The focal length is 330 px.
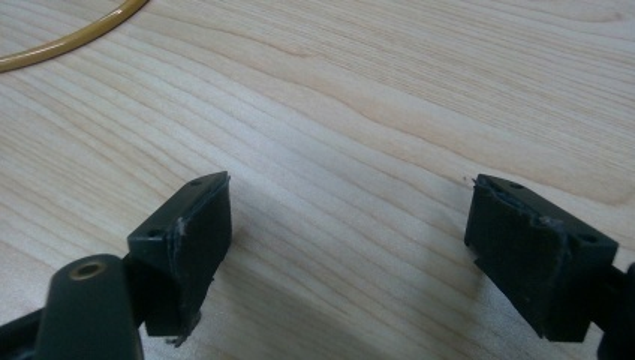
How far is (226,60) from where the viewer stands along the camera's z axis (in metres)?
0.156

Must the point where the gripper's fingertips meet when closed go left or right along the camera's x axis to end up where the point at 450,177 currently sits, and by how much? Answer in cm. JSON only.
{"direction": "right", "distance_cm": 4.2}

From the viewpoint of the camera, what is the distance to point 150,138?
13.4 centimetres

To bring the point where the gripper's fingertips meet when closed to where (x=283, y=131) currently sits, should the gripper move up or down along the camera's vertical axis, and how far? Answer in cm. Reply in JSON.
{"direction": "up", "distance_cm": 2.7}

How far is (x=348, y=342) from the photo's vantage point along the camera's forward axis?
0.099 metres

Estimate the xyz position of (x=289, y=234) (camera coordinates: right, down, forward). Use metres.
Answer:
(-0.010, 0.019, 0.114)

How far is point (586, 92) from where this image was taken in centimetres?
14.6

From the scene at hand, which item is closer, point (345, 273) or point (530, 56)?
point (345, 273)

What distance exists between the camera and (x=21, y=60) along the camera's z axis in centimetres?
15.3

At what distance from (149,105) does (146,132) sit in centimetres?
1.5

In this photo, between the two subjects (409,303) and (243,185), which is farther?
(243,185)

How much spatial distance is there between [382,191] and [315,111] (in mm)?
46

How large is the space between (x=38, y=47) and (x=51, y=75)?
0.018 m

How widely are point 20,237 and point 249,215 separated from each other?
3.17 inches

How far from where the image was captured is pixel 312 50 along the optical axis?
0.159 metres

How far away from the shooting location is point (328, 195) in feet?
0.399

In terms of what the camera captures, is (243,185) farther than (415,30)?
No

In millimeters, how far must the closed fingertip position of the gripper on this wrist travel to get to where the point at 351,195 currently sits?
10

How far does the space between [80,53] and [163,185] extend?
9.3 cm

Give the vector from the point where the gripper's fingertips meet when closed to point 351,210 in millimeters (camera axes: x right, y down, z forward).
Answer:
(4, 5, 6)

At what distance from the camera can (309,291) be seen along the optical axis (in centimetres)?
10.5

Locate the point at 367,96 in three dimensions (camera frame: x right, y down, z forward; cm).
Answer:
(2.2, -3.7, 14.4)

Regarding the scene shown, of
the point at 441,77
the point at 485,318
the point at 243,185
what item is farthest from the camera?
the point at 441,77

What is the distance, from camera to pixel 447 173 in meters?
0.126

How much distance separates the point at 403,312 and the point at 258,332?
4.6 cm

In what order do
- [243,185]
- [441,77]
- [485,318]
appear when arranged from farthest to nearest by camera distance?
[441,77] → [243,185] → [485,318]

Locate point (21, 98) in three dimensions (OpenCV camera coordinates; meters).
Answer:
(-0.132, -0.036, 0.145)
